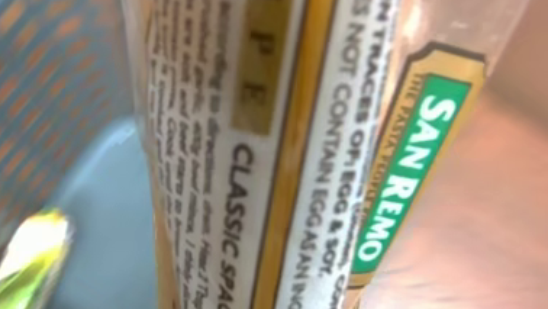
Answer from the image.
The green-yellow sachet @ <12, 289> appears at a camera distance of 16 in.
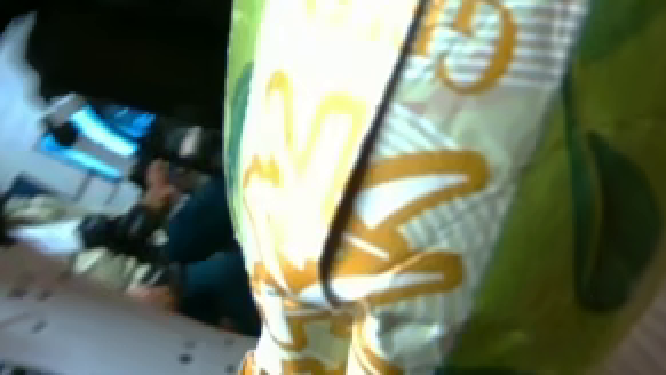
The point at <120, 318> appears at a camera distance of 18 in.
